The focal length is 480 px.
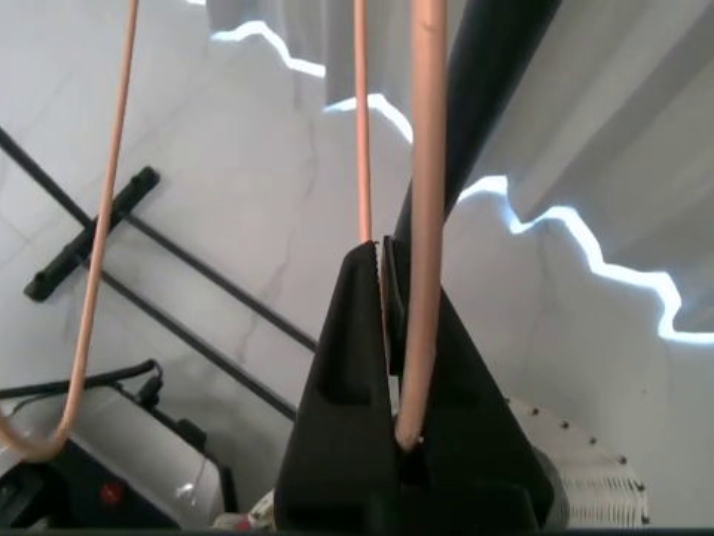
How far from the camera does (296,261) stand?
1.14 m

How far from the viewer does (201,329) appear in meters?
1.07

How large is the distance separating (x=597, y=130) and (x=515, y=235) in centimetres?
37.3

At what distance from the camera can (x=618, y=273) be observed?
115.3cm

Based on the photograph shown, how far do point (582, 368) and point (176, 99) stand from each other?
121.8 cm

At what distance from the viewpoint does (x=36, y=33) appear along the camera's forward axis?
132.7cm

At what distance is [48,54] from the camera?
4.277 ft

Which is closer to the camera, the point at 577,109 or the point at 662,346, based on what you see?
the point at 577,109

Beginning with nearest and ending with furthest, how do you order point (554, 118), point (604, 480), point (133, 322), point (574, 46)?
point (604, 480) < point (574, 46) < point (554, 118) < point (133, 322)

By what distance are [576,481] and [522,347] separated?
0.44 metres

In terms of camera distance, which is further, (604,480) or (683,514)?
(683,514)

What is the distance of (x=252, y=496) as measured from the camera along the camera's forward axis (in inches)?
37.60

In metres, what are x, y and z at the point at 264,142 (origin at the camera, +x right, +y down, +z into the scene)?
(-0.243, -0.327, 1.244)

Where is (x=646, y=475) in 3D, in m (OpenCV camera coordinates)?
(0.607, 0.436, 1.019)

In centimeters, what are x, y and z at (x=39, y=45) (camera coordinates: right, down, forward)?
(-89.9, -63.0, 131.4)

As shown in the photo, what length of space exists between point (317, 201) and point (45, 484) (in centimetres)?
78.9

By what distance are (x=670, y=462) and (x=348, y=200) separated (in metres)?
0.91

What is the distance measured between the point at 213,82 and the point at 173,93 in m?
0.11

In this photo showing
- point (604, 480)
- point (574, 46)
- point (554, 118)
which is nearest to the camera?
point (604, 480)

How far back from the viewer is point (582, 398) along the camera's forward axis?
1070 mm

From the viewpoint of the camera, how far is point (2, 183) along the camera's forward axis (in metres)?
1.16

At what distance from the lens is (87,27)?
1.34 meters
